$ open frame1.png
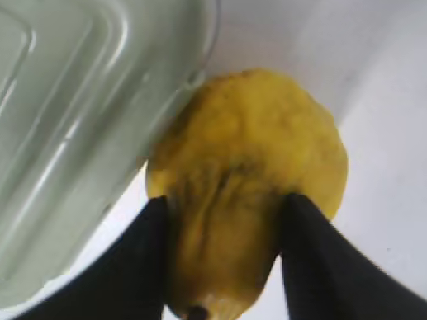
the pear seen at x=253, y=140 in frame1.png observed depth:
0.112 m
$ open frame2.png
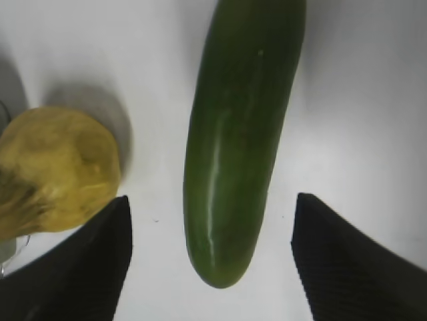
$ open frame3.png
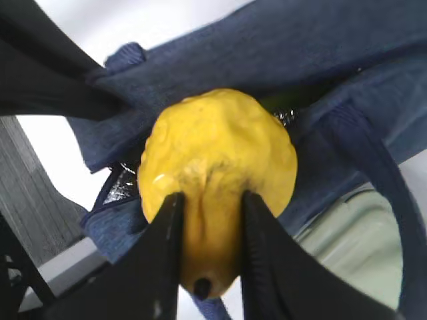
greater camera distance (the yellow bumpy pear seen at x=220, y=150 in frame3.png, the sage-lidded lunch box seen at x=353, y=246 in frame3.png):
the sage-lidded lunch box
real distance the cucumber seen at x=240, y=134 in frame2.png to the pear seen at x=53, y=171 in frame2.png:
0.098 m
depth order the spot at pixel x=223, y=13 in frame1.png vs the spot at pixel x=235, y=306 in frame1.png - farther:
the spot at pixel x=223, y=13 in frame1.png
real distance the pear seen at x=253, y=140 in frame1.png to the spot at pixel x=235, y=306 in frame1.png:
0.044 m
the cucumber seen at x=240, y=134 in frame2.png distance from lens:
0.151 m
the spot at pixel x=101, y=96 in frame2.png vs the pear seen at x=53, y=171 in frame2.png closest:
the pear seen at x=53, y=171 in frame2.png
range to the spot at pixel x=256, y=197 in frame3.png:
0.112 m
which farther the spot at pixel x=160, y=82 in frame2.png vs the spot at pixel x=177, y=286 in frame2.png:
the spot at pixel x=177, y=286 in frame2.png
